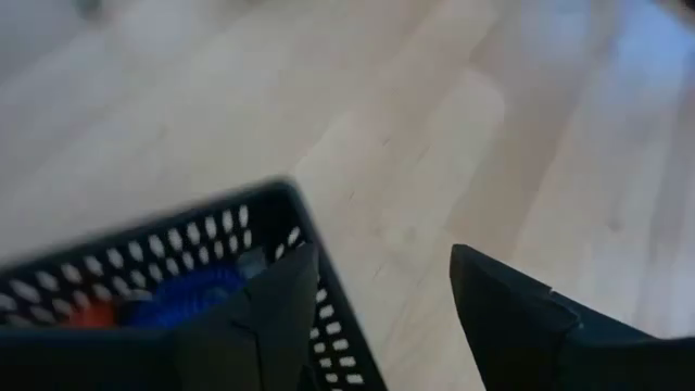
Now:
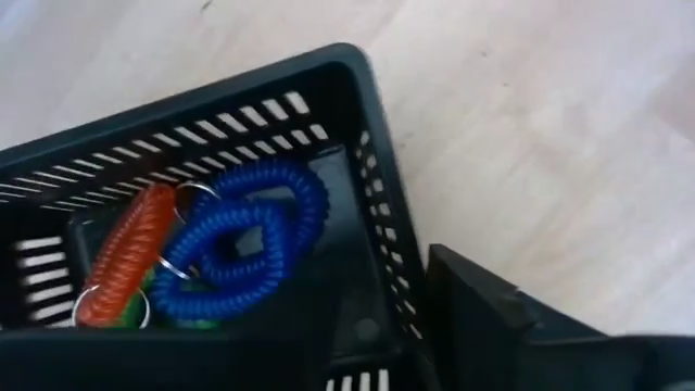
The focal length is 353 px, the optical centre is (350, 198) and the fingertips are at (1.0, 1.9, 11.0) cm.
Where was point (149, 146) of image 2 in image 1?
[116, 255]
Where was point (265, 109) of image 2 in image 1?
[221, 218]
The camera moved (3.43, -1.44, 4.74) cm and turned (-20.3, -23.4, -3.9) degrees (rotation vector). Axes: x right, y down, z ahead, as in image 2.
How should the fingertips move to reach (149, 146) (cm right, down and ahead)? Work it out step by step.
In image 1: (116, 255)
Lens distortion: small
Without the rotation = (116, 255) rotated by (20.3, 23.4, 3.9) degrees = (287, 119)
Shift in x = 287 - 149 = 138 px
Pixels from centre = 287 - 350 = -63 px
Depth = (focal length * move right - pixels from centre * move ahead) / shift = (353 * 3.43 - (-63) * 4.74) / 138 = (1210.79 - (-298.62)) / 138 = 1509.41 / 138 = 10.9 cm
Right of the camera = (x - centre x) * depth / focal length = (149 - 350) * 10.9 / 353 = -6.2 cm
Down from the camera = (y - centre y) * depth / focal length = (146 - 198) * 10.9 / 353 = -1.6 cm
From the fingertips = (right, down, depth) - fingertips = (-6.2, -1.6, 10.9) - (1.0, 1.9, 11.0) = (-7.2, -3.5, -0.1) cm
Would closing now pinch that exact spot? no
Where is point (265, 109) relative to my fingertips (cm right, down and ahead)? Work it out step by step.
In image 1: (221, 218)
Lens distortion: small
Without the rotation = (221, 218) rotated by (20.3, 23.4, 3.9) degrees = (373, 87)
Shift in x = 373 - 265 = 108 px
Pixels from centre = 373 - 350 = 23 px
Depth = (focal length * move right - pixels from centre * move ahead) / shift = (353 * 3.43 - 23 * 4.74) / 108 = (1210.79 - 109.02) / 108 = 1101.77 / 108 = 10.2 cm
Right of the camera = (x - centre x) * depth / focal length = (265 - 350) * 10.2 / 353 = -2.5 cm
Down from the camera = (y - centre y) * depth / focal length = (109 - 198) * 10.2 / 353 = -2.6 cm
From the fingertips = (right, down, depth) - fingertips = (-2.5, -2.6, 10.2) - (1.0, 1.9, 11.0) = (-3.5, -4.5, -0.8) cm
Would closing now pinch that exact spot? no
